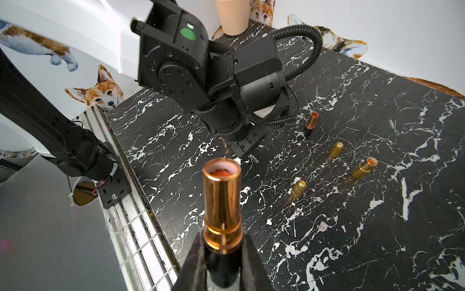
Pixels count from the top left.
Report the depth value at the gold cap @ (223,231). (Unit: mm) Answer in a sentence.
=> Relative to the camera, the gold cap @ (223,231) sits at a depth of 71 millimetres.
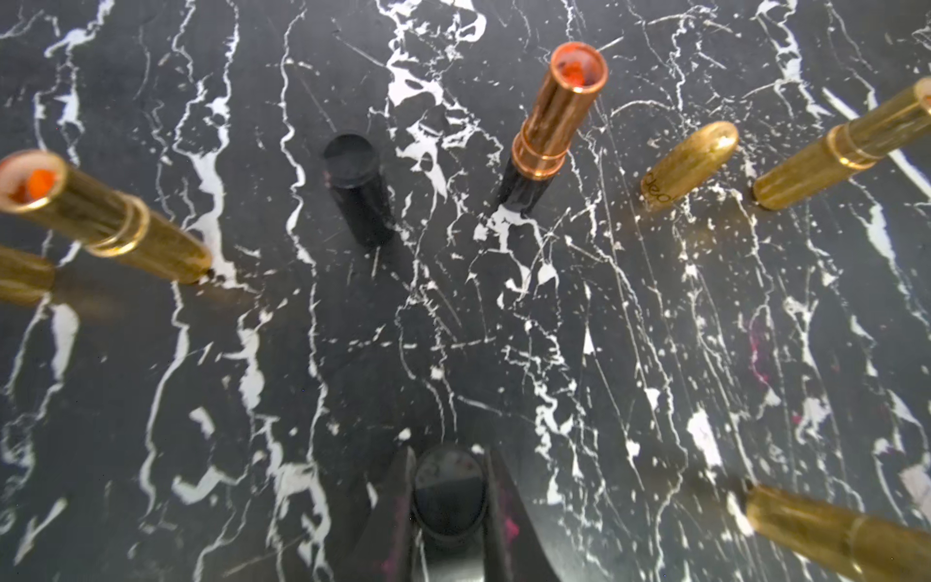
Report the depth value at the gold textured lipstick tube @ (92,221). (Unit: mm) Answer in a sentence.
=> Relative to the camera, the gold textured lipstick tube @ (92,221) sits at a depth of 93 millimetres.
